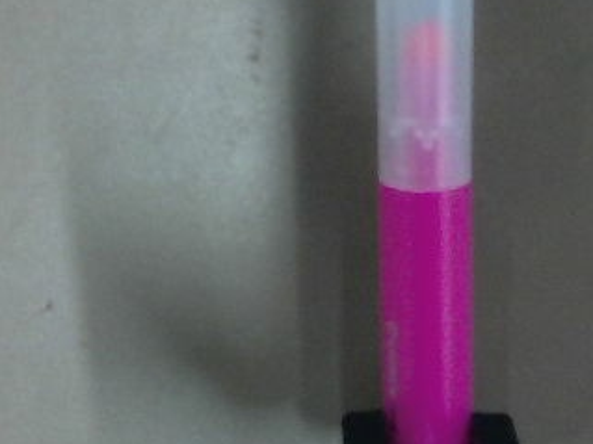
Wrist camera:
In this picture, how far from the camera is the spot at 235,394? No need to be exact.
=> 16 centimeters.
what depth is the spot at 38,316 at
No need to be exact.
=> 16 centimeters.
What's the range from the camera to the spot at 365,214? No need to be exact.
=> 15 centimeters.
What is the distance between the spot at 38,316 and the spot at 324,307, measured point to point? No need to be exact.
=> 5 centimeters.
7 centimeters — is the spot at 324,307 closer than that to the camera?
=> No.
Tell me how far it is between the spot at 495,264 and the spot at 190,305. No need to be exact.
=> 5 centimeters.
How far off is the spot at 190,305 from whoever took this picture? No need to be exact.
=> 16 centimeters.
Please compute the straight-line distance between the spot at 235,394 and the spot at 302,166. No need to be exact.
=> 4 centimeters.
